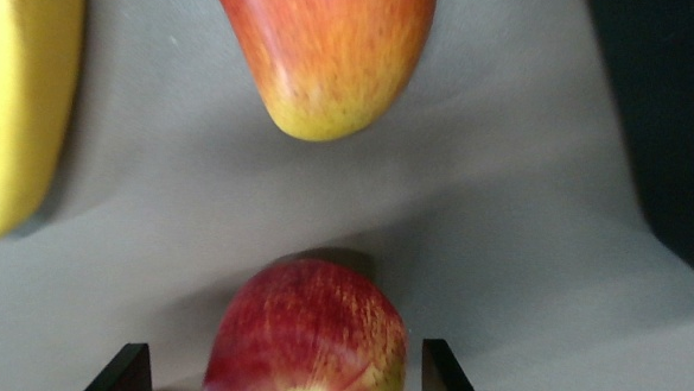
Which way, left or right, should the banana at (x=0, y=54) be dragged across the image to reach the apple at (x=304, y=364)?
Right
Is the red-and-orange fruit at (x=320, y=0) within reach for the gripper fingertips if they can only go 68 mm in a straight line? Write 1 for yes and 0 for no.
0
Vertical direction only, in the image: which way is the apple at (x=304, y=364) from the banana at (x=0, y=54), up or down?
Down
